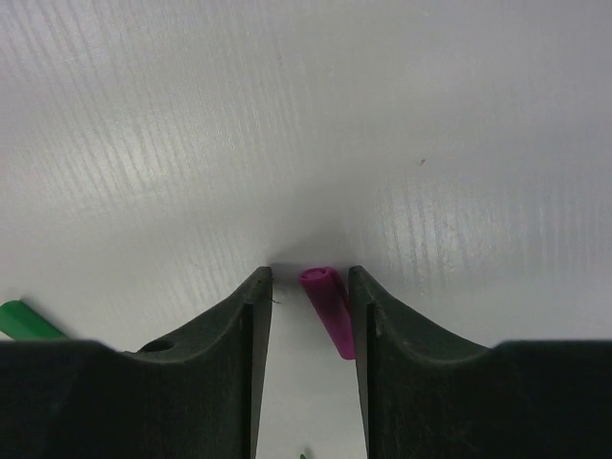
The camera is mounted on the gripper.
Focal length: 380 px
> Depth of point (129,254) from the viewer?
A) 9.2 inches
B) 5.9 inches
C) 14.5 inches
B
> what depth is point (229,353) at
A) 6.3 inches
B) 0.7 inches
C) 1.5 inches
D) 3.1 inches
D
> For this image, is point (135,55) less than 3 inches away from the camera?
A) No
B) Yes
A
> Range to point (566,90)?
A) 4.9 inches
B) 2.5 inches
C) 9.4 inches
A
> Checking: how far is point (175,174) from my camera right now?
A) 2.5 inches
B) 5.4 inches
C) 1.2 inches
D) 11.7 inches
B
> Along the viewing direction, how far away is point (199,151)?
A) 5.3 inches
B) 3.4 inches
A
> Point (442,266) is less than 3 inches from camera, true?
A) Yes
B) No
B
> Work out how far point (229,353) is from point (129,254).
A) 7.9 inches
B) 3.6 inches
B
